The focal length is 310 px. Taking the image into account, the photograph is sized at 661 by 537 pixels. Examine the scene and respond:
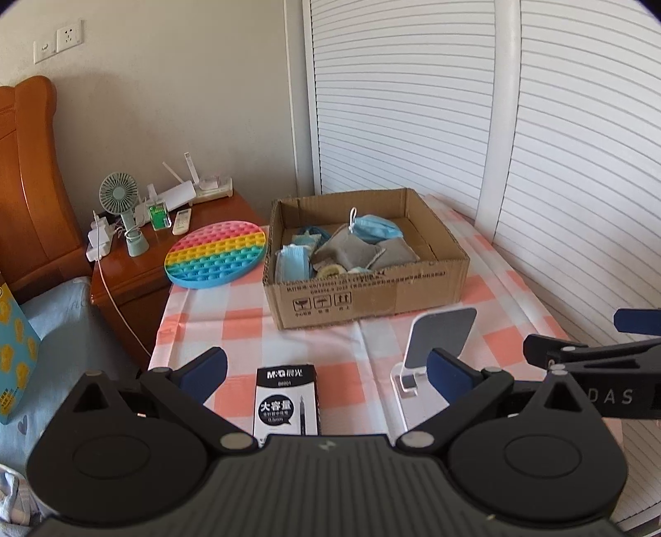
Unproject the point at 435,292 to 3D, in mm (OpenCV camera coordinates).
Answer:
(141, 19, 379)

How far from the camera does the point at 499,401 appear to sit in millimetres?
75

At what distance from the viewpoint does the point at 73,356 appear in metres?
0.451

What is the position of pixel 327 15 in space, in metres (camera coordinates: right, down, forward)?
(0.003, -0.814, 0.696)

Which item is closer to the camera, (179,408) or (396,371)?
(179,408)

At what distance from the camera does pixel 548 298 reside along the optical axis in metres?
0.469

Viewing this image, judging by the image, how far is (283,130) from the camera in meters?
1.032

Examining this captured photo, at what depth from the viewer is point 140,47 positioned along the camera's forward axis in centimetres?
60.6

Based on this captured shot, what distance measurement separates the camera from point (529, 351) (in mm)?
148

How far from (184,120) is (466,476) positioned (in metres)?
1.069

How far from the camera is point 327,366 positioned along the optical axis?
34.8 centimetres

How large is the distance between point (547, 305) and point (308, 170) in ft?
3.150

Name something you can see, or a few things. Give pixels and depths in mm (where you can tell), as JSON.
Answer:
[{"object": "rainbow pop-it disc", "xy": [217, 258], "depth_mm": 512}, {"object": "white phone stand", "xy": [441, 332], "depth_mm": 260}, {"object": "wooden nightstand", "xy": [136, 264], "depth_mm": 641}, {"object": "pale ring", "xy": [329, 271]}, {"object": "cardboard box", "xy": [372, 295], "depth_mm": 370}, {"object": "bed", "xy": [50, 351]}]

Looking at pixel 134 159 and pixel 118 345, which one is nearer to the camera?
pixel 118 345

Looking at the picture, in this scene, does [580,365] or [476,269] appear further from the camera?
[476,269]

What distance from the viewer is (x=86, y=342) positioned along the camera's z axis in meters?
0.493

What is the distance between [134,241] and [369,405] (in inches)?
26.36

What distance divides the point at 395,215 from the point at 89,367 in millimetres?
684
